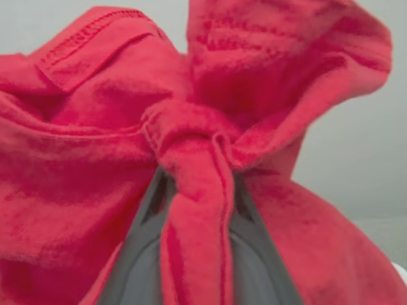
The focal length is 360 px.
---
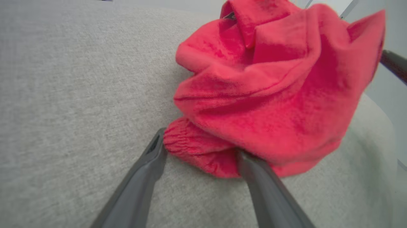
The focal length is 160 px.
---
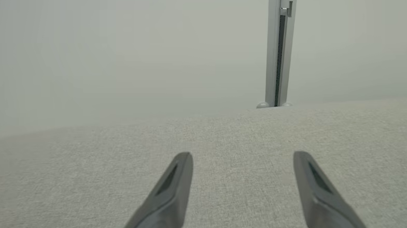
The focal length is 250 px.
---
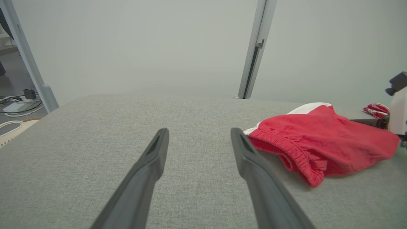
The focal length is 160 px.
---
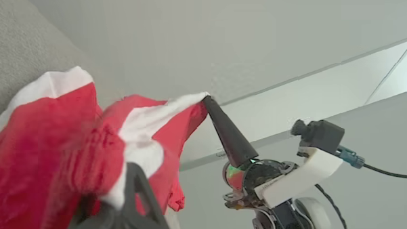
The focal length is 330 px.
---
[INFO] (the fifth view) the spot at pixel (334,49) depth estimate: 128 cm
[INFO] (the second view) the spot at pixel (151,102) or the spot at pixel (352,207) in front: the spot at pixel (151,102)
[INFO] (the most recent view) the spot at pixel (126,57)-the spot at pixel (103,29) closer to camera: the spot at pixel (103,29)
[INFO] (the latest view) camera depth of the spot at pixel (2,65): 26 cm
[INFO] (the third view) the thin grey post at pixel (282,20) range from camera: 65 cm
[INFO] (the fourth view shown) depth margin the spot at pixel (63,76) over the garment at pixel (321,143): 50 cm
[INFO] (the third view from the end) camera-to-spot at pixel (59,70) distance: 68 cm
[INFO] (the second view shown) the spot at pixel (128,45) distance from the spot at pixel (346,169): 28 cm
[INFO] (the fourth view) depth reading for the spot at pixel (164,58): 68 cm
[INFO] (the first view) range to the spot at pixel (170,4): 60 cm
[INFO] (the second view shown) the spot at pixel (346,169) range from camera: 18 cm
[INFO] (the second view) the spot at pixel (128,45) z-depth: 16 cm
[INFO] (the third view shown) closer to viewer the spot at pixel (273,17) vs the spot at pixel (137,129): the spot at pixel (137,129)
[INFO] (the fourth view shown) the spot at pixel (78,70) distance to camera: 70 cm
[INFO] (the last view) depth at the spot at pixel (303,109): 128 cm
